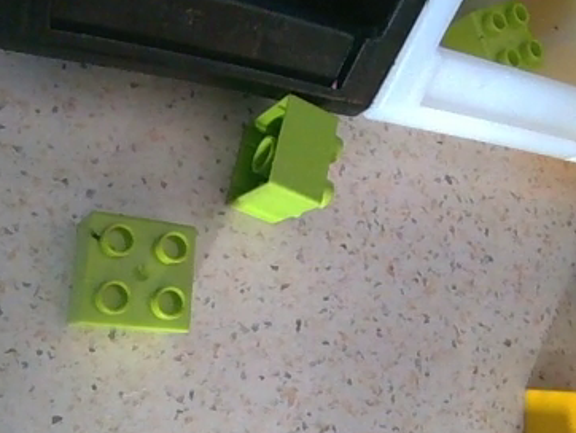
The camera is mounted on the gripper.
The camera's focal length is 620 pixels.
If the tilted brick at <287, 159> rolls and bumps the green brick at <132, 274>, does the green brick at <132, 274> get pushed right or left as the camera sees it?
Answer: left
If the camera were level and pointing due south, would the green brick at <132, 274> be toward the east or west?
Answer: east
